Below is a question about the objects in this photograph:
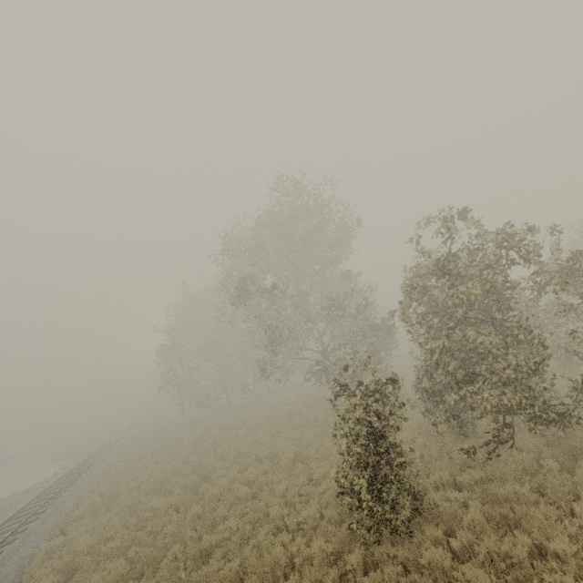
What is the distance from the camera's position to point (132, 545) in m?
10.1

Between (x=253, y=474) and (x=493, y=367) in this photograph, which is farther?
(x=253, y=474)

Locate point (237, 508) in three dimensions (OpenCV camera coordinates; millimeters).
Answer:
(-1910, 7657, 10273)

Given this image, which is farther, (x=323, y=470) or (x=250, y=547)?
(x=323, y=470)

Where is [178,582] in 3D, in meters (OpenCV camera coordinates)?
(-2.95, 7.57, 7.58)

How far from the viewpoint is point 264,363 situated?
20172 mm

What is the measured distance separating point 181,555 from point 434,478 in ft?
24.6

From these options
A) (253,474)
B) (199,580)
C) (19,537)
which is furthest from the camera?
(19,537)

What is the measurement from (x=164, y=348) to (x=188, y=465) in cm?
2302

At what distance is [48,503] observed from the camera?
1792 centimetres

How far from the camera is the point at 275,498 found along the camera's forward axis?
404 inches

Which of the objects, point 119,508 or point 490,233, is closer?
point 490,233

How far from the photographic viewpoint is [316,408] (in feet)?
72.8

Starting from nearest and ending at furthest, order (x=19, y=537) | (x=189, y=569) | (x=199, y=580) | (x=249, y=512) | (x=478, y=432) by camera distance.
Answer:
(x=199, y=580) < (x=189, y=569) < (x=249, y=512) < (x=478, y=432) < (x=19, y=537)

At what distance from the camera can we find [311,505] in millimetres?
8586

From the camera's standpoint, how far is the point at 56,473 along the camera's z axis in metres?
28.9

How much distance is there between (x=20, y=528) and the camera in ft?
48.2

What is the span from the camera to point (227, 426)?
25219mm

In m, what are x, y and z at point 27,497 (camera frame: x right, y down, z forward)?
(-20.00, 15.65, 22.11)

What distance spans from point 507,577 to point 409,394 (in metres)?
13.2

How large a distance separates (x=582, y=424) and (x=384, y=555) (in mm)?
7979

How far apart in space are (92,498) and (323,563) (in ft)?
51.9

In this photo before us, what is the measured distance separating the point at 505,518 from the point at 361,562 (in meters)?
3.36
